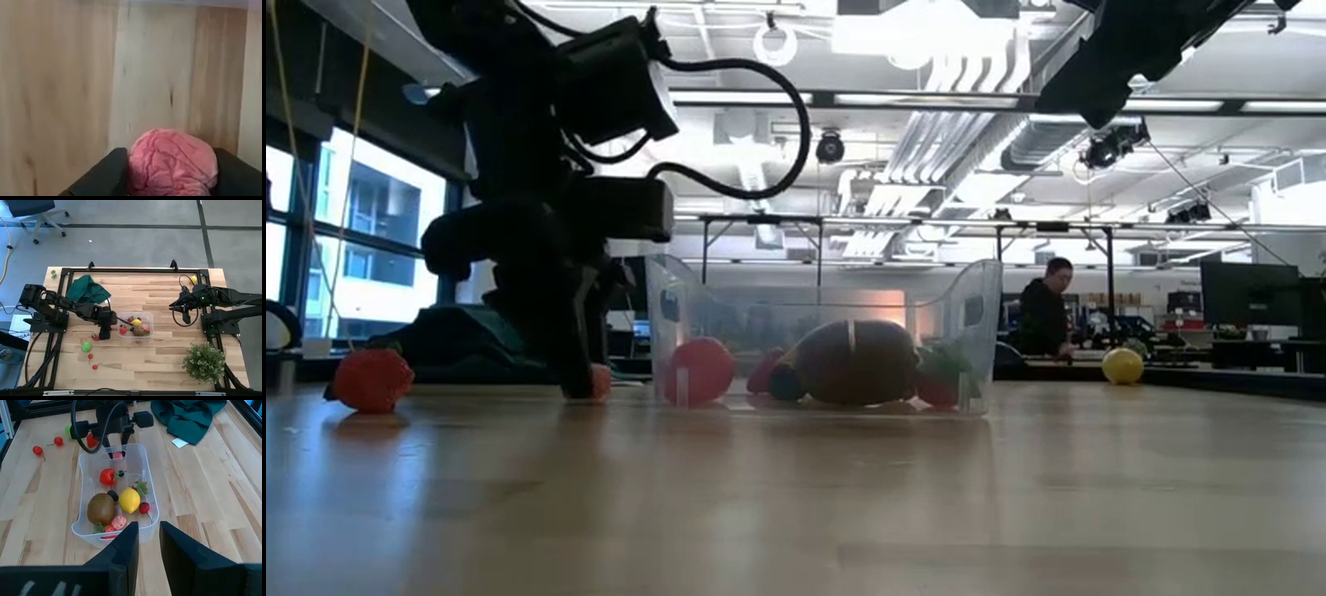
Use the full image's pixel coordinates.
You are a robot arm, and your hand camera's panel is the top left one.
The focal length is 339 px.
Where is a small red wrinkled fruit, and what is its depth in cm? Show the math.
Pixel: (171, 175)
Opposite edges: (128, 163), (209, 189)
Apparent size = √((209 − 128)² + (189 − 163)²) = 85 px
True size ≈ 2.4 cm
Depth = focal length × true size ÷ apparent size = 339 × 2.4 ÷ 85 = 9.6 cm
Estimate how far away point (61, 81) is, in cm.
11.2
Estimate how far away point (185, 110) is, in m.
0.113
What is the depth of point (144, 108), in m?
0.113
